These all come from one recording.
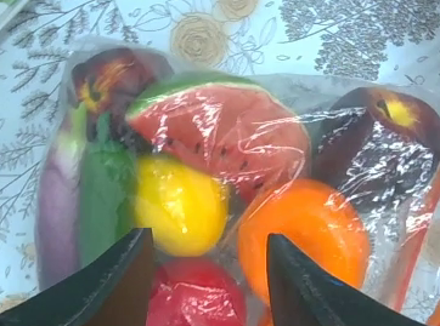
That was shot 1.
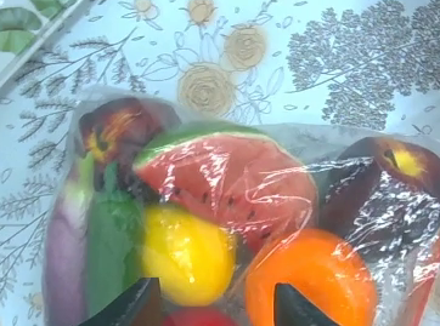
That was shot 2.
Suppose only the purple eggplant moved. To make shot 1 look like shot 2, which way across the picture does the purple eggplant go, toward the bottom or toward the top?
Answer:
toward the bottom
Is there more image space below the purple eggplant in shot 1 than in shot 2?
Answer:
yes
